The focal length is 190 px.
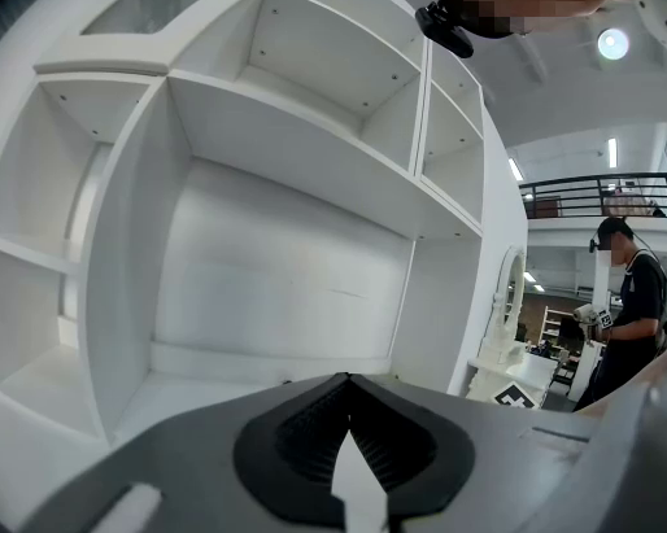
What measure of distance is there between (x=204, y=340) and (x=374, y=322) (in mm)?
477

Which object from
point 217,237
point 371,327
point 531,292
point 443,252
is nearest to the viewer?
point 217,237

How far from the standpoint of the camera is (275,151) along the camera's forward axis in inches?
12.39

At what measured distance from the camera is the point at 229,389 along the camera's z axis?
1.188 feet

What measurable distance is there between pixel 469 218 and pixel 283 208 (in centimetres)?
44.7

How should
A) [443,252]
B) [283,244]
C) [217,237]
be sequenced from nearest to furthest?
[217,237]
[283,244]
[443,252]

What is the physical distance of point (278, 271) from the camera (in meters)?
0.469

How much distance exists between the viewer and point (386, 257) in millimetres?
608

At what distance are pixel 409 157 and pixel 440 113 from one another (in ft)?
0.976

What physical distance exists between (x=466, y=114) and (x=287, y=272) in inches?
31.14

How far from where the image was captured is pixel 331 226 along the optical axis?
0.525 metres

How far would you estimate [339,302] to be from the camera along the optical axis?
542 mm

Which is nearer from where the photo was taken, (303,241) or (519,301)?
(303,241)

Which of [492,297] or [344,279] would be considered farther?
[492,297]

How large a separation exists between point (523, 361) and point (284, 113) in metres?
1.824

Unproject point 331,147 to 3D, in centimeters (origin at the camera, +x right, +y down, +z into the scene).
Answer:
(-0.5, -18.2, 27.5)

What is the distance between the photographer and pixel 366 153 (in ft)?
0.886

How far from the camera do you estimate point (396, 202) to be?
40.8 cm

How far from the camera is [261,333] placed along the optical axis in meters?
0.452

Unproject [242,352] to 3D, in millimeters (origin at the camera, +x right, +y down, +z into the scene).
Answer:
(-225, 204, 429)

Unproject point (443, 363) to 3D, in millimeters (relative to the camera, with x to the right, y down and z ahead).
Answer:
(293, 261, 439)

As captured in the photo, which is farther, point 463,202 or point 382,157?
point 463,202

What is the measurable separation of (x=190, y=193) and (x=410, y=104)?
1.693 feet
